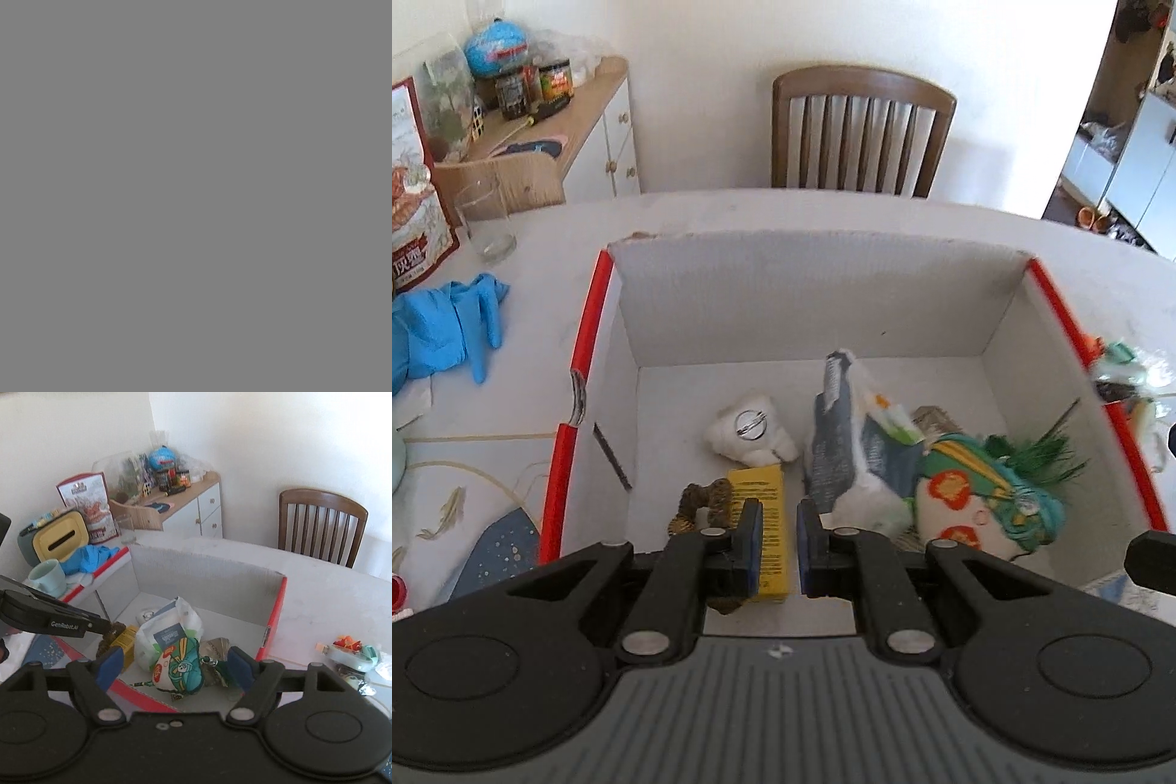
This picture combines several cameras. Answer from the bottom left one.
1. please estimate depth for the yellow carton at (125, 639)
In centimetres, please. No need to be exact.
~32 centimetres
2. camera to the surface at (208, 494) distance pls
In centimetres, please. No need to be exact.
~99 centimetres
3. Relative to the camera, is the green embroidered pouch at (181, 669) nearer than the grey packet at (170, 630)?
Yes
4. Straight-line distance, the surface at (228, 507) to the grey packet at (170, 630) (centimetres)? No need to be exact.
~105 centimetres
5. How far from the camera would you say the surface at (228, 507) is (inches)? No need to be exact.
~47 inches
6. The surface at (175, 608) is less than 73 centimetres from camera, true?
Yes
